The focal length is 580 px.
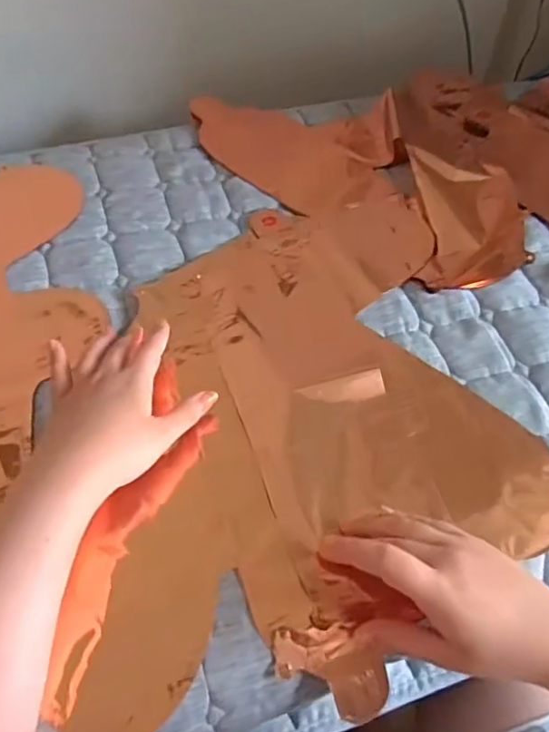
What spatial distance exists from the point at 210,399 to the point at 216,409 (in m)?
0.031

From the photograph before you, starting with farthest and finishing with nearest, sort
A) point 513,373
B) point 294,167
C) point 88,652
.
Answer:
point 294,167, point 513,373, point 88,652

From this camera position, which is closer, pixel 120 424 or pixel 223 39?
pixel 120 424

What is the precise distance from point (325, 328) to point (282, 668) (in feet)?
0.918

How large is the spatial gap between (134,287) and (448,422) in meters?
0.314

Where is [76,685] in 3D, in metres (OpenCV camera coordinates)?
(-0.124, 0.201, 0.375)

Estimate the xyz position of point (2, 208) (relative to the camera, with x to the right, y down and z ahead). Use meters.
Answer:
(-0.336, -0.196, 0.729)

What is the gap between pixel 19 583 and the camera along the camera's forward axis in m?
0.361

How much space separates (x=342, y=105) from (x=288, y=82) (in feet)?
0.725

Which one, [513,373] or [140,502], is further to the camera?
[513,373]

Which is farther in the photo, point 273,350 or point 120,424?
point 273,350

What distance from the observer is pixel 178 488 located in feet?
1.508

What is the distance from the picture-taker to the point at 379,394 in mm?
493

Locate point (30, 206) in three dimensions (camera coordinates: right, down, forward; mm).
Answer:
(-307, -202, 742)

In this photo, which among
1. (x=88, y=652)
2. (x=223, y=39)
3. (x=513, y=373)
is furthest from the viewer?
(x=223, y=39)

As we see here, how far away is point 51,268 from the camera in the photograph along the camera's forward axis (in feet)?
1.883

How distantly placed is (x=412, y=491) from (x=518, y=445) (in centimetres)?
10.2

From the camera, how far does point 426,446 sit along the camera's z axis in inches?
18.40

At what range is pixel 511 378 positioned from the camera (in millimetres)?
507

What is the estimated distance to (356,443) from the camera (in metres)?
0.471

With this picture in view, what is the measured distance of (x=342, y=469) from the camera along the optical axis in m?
0.462

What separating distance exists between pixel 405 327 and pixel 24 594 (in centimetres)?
37.0

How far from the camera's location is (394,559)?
0.354 m
